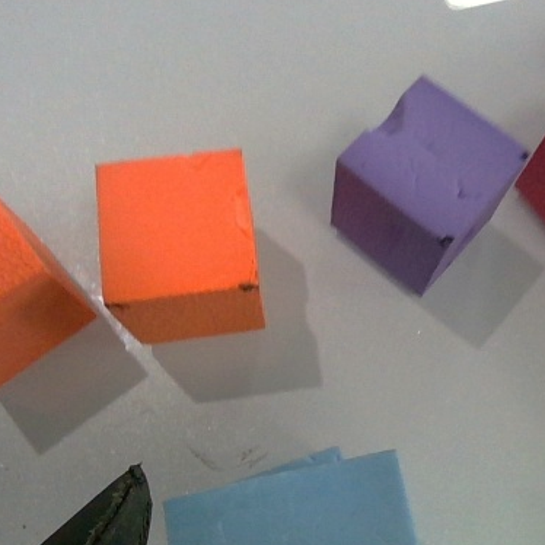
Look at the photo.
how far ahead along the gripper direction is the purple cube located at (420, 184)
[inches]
6.0

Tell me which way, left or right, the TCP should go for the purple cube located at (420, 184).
right

